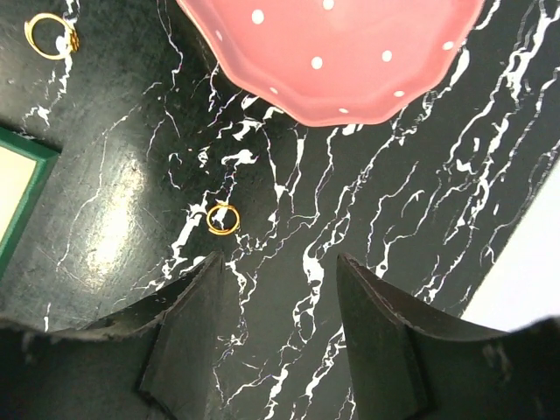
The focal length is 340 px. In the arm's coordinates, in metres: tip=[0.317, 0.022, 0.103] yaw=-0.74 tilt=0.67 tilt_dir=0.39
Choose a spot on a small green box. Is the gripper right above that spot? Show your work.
Small green box: at (28, 162)
Where the gripper would land: (238, 207)
Gap right in the image ≈ -0.110 m
Gap up in the image ≈ 0.039 m
Image right, in the arm's axes = (cos(yaw), sin(yaw)) = (cos(-0.74), sin(-0.74)) = (0.738, -0.674)
Image up, in the arm's axes = (-sin(yaw), cos(yaw)) = (0.674, 0.738)
Move = gap right × image right + gap up × image up = -0.110 × (0.738, -0.674) + 0.039 × (0.674, 0.738) = (-0.055, 0.103) m
Goal = tip + move = (0.317, 0.022) + (-0.055, 0.103) = (0.262, 0.125) m
Length of the move = √((-0.055)² + 0.103²) = 0.117 m
Lined up (within 0.02 m)? 0.117 ≥ 0.02, so no
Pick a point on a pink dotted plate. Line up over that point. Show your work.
Pink dotted plate: at (333, 61)
Where the gripper would land: (238, 207)
Gap right in the image ≈ 0.062 m
Gap up in the image ≈ 0.092 m
Image right, in the arm's axes = (cos(yaw), sin(yaw)) = (cos(-0.74), sin(-0.74)) = (0.738, -0.674)
Image up, in the arm's axes = (-sin(yaw), cos(yaw)) = (0.674, 0.738)
Move = gap right × image right + gap up × image up = 0.062 × (0.738, -0.674) + 0.092 × (0.674, 0.738) = (0.108, 0.026) m
Goal = tip + move = (0.317, 0.022) + (0.108, 0.026) = (0.425, 0.048) m
Length of the move = √(0.108² + 0.026²) = 0.111 m
Lined up to begin with (within 0.02 m)? 0.111 ≥ 0.02, so no
